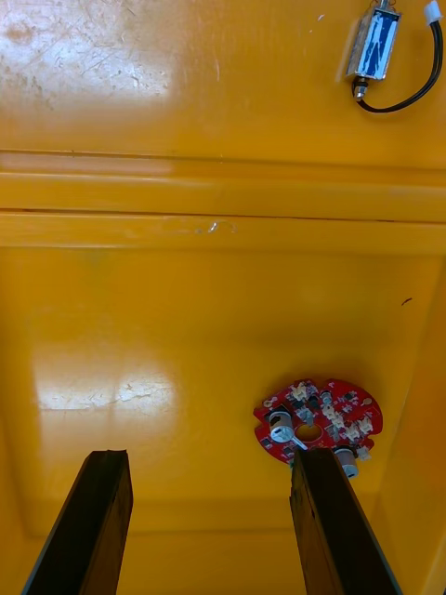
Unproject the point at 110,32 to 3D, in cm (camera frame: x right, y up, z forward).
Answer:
(-5.2, 12.8, 18.1)

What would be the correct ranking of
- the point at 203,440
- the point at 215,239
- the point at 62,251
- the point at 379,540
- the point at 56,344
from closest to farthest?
1. the point at 215,239
2. the point at 62,251
3. the point at 56,344
4. the point at 203,440
5. the point at 379,540

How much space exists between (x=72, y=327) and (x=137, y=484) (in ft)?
0.483

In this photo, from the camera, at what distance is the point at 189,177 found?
149mm

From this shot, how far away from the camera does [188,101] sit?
7.64 inches

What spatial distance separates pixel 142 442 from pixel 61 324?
11.2 centimetres

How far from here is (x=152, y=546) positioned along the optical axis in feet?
1.028

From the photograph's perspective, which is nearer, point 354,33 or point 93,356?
point 354,33

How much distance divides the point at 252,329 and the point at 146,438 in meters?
0.119

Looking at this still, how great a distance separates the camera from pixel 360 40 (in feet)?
0.593

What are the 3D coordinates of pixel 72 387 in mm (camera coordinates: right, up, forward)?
(-100, -70, 256)

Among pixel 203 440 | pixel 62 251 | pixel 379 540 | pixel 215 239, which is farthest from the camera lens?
pixel 379 540

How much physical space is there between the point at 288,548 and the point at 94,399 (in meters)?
0.222

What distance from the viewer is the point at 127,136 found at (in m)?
0.198

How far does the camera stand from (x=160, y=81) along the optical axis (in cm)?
19.0

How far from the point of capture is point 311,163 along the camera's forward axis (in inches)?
8.19

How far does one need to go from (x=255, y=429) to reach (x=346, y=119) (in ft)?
0.714

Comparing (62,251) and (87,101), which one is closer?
(87,101)

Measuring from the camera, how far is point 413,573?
26.9 centimetres

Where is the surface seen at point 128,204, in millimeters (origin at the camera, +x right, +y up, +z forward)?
(-35, 35, 149)

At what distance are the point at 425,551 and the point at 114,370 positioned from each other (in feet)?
0.831

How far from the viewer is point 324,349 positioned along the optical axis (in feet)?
0.834

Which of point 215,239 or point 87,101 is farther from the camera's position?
point 87,101
